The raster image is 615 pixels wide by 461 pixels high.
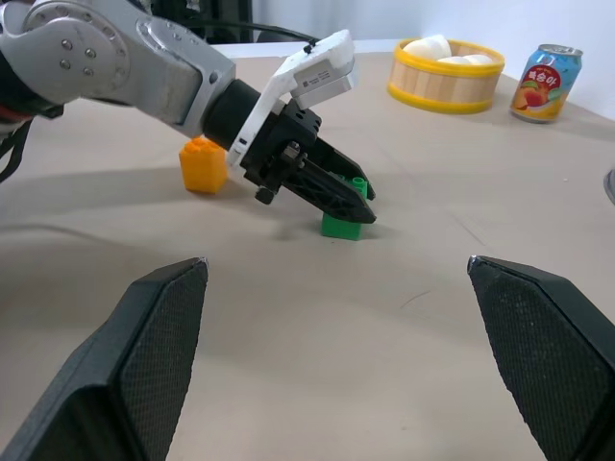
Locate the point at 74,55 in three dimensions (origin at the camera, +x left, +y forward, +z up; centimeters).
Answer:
(12.6, 21.0, 9.7)

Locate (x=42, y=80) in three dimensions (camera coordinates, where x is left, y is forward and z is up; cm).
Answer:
(14.8, 21.6, 8.6)

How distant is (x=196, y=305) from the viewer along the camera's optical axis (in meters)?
0.093

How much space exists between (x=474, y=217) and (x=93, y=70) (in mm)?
303

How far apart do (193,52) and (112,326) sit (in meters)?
0.222

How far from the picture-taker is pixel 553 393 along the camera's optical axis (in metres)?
0.069

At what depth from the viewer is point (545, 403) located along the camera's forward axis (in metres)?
0.072

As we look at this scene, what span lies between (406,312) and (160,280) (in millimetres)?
195

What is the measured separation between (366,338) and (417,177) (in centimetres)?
20.9

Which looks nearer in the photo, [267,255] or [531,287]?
[531,287]

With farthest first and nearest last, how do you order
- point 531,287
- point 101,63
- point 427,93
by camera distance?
1. point 427,93
2. point 101,63
3. point 531,287

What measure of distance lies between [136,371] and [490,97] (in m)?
0.625

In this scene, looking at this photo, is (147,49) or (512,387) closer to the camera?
(512,387)

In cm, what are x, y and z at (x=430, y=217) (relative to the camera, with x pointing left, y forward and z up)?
(-11.1, 32.7, 1.1)

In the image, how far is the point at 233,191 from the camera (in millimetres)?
338

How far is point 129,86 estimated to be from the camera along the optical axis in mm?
233

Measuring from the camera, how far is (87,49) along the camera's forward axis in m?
0.210

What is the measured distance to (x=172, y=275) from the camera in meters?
0.081

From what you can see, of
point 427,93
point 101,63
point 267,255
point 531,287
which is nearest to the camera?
point 531,287

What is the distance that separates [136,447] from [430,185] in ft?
1.153

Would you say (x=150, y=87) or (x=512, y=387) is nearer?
(x=512, y=387)

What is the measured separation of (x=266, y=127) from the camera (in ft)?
0.824

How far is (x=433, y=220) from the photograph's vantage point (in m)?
0.324
